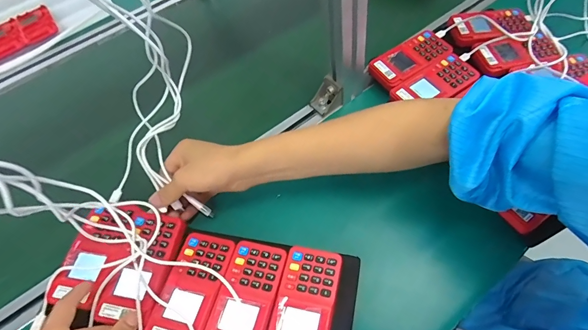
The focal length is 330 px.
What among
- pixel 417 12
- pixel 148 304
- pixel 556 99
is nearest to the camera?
pixel 556 99

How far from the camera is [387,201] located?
0.426 meters

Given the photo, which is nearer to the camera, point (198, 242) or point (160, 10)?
point (198, 242)

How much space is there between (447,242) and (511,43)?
0.299m

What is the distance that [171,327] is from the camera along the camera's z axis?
345mm

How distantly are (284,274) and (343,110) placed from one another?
0.863 feet

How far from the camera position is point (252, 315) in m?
0.340

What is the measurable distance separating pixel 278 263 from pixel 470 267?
246 millimetres

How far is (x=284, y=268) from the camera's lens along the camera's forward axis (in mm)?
364

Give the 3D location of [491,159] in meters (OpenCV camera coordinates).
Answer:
(0.173, -0.004, 0.277)

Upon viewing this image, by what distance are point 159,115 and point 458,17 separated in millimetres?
470

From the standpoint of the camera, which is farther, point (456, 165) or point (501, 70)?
point (501, 70)

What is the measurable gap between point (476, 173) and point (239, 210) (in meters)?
0.287

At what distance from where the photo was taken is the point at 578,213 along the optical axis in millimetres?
226

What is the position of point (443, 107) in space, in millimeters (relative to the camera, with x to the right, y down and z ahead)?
(156, -59, 332)

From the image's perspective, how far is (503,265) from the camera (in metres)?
0.383

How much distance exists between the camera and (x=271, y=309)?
0.342 metres

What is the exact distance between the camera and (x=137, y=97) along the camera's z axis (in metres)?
0.456

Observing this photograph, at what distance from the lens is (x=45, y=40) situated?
2.113 ft

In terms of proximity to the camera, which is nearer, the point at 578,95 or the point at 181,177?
the point at 578,95

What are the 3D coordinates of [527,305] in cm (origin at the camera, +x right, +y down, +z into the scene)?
(30.2, 18.2, 40.3)

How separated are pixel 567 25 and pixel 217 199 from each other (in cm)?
55.8

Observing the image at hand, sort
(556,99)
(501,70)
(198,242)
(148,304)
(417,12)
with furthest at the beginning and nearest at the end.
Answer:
(417,12) > (501,70) > (198,242) > (148,304) > (556,99)
